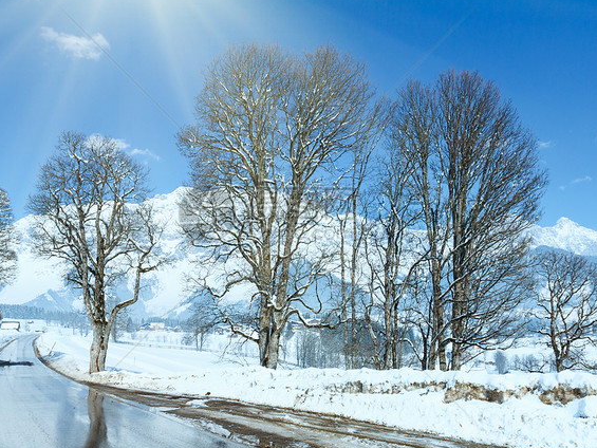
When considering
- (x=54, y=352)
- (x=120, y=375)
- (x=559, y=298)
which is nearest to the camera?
(x=120, y=375)

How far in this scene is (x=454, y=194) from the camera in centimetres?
1651

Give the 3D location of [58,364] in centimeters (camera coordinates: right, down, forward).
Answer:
(-1864, 1084, 3269)

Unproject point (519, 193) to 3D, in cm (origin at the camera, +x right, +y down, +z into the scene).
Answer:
(781, -109, 1608)

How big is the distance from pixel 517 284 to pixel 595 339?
20835 mm

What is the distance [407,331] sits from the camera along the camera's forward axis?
59.2 ft

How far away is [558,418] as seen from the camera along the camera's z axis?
9.09 meters

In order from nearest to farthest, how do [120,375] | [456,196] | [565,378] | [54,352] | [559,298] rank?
[565,378]
[456,196]
[120,375]
[559,298]
[54,352]

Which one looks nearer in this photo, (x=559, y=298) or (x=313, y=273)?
(x=313, y=273)

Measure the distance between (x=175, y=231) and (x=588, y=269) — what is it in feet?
96.0

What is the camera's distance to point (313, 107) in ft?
58.1

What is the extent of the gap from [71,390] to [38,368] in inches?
615

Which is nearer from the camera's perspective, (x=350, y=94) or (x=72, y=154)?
(x=350, y=94)

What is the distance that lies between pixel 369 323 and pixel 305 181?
257 inches

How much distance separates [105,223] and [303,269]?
13.0m

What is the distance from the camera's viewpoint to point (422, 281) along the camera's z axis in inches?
671

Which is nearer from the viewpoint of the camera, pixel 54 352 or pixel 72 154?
pixel 72 154

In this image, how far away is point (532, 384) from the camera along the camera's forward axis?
10.1 meters

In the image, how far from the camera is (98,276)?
23.8 metres

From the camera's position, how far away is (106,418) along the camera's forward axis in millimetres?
10393

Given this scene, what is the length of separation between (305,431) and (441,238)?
960cm

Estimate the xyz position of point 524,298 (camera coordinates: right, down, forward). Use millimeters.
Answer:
(8247, 2716, 16698)

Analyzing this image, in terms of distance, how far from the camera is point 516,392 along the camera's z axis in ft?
33.1
